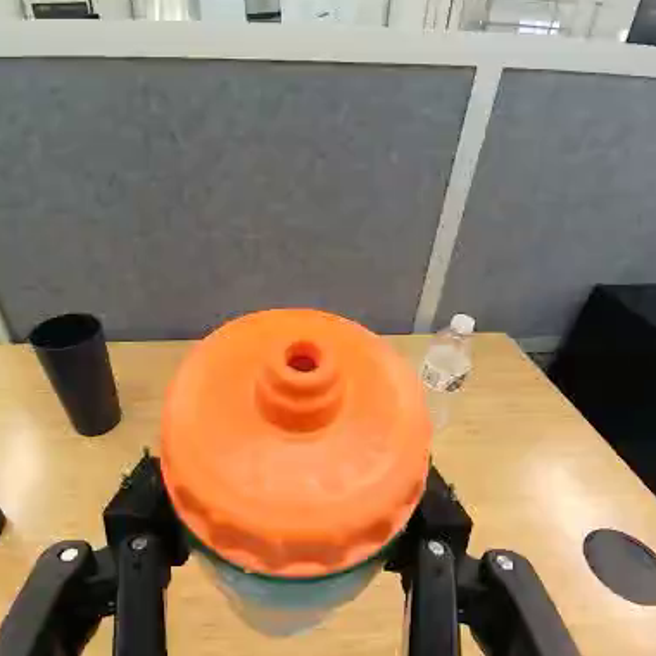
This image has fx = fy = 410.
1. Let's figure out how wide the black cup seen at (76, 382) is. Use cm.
7.7 centimetres.
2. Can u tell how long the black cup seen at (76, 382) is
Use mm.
175 millimetres.
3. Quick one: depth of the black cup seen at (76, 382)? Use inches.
21.4 inches.
